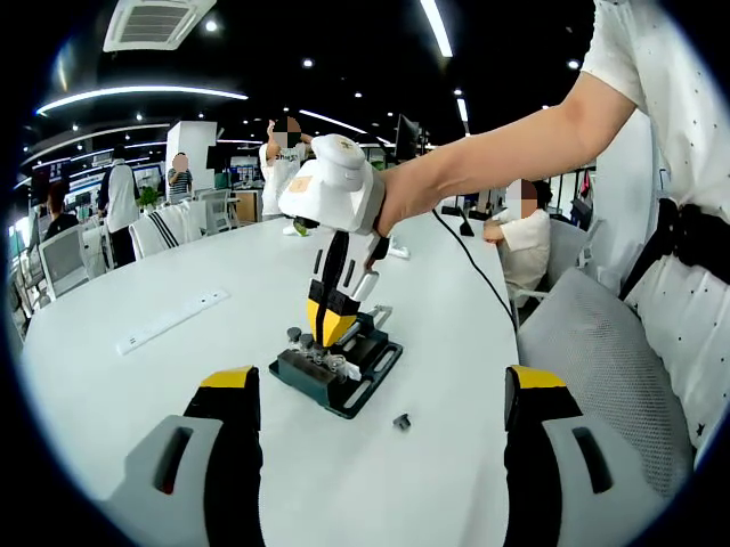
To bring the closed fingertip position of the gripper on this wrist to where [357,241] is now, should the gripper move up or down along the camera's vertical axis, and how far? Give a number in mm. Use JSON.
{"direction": "up", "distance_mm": 83}

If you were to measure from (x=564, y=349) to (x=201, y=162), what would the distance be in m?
6.054

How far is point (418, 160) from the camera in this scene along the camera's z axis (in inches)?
8.50

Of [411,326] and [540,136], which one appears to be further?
[411,326]

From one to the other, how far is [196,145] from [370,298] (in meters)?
5.742

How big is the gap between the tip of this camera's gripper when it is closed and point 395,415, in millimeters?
169

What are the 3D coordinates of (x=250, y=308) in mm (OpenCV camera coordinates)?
(-253, 81, 427)

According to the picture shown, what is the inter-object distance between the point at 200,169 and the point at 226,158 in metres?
1.797

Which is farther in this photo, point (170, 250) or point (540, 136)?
point (170, 250)

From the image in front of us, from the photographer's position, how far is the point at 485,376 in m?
0.296

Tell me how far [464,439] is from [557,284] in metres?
0.302

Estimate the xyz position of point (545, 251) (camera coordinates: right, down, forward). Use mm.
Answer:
(828, -80, 968)

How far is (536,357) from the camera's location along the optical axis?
12.16 inches

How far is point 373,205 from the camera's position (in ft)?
0.672

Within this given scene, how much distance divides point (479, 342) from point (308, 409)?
293mm

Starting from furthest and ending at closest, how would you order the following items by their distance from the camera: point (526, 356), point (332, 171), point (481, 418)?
point (526, 356), point (481, 418), point (332, 171)

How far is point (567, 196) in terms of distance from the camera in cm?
319.7

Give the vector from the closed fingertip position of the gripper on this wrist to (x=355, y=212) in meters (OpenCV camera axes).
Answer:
(-0.021, -0.103, 0.076)

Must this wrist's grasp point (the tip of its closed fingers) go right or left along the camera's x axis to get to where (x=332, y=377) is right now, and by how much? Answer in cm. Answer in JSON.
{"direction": "left", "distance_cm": 5.2}

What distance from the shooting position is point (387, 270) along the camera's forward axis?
0.657 m

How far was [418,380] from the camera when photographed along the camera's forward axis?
29.6 centimetres

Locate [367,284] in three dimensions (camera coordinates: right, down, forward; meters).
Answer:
(-0.009, 0.016, 0.225)

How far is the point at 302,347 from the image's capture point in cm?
26.3

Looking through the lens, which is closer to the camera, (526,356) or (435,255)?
(526,356)

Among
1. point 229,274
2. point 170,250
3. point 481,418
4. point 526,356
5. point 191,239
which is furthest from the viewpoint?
point 191,239

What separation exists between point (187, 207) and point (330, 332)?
42.00 inches

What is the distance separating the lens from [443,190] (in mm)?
224
